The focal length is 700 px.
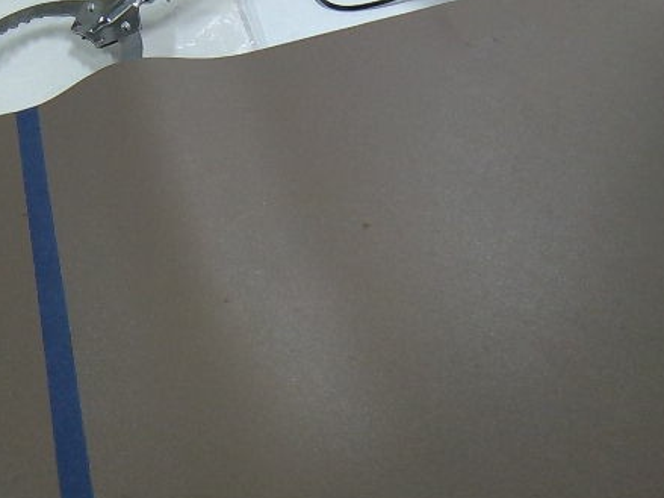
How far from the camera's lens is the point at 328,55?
1.105ft

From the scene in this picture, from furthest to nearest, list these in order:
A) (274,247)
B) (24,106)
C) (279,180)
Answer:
(24,106)
(279,180)
(274,247)

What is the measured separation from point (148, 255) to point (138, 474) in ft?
0.285

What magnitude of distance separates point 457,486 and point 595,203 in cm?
12.8

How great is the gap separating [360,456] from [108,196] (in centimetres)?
15.1

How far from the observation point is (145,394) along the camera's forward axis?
23.7 centimetres

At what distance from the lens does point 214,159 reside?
29.9 cm

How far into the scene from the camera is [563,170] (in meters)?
0.288

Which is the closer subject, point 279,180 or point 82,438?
point 82,438

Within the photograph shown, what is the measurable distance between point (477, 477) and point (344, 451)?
4.2 cm

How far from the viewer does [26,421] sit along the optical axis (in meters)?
0.233

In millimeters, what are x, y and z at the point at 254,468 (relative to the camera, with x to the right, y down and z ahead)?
(-25, 70, 219)

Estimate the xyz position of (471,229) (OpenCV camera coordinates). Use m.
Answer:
(0.054, -0.007, 0.273)

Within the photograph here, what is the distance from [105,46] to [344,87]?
0.243 metres

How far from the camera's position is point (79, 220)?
28.3cm

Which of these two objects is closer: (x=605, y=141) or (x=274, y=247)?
(x=274, y=247)

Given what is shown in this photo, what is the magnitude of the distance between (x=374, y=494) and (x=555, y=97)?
0.633ft

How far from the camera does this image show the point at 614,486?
0.210 metres

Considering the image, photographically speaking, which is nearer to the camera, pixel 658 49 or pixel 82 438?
pixel 82 438

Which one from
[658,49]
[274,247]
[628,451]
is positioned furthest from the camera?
[658,49]

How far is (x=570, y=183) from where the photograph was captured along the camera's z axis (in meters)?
0.283

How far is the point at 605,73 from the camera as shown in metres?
0.321

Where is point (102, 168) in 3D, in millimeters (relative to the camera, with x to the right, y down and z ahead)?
(-97, -34, 299)
